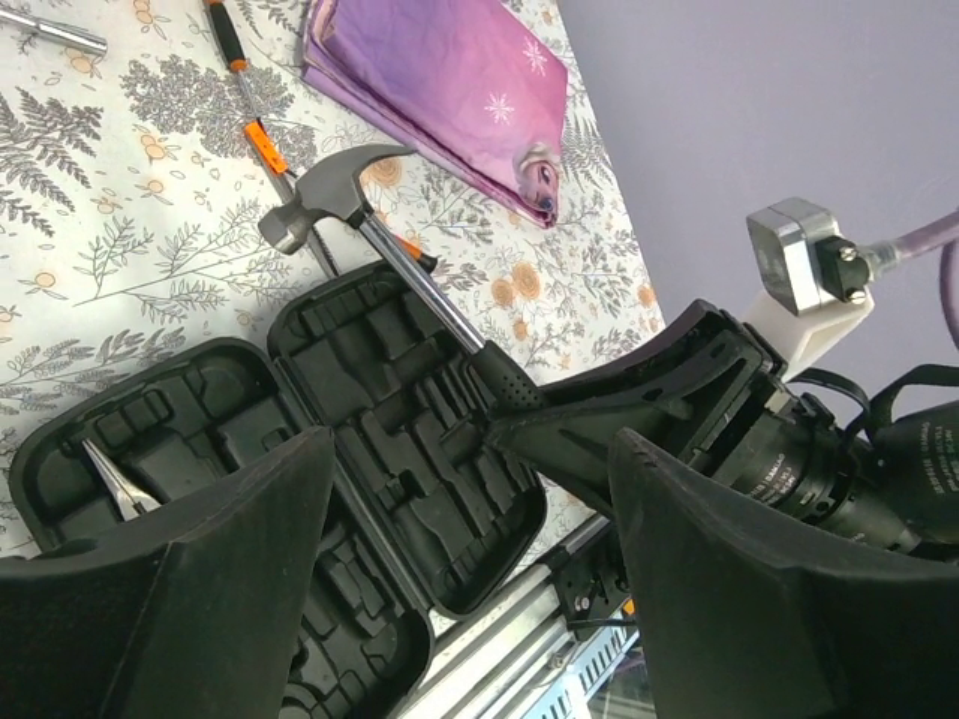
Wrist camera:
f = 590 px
the hammer left or right of hand:
Left
the case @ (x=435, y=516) forward separation from the jaw tips along the gripper's pointing direction:
11.0 centimetres
the case sideways correction:
Left: 3.1 centimetres
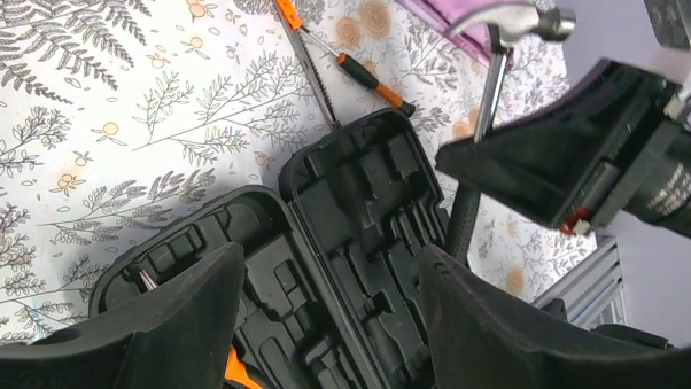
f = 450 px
the hammer left or right of hand:
Right
the case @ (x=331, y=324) forward separation from the jaw tips along the gripper's pointing direction:
6.3 centimetres
